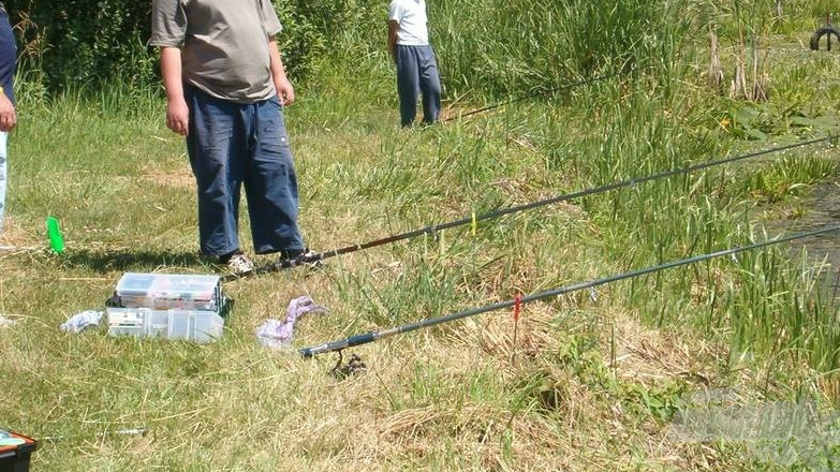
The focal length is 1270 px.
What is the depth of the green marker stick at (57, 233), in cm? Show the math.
Edges: (52, 216), (58, 254)
True size ≈ 18.9 cm
Size in pixels = sqrt((58 - 52)^2 + (254 - 216)^2) = 38 px
Depth = focal length * true size / size in pixels = 1270 * 18.9 / 38 = 631.7 cm
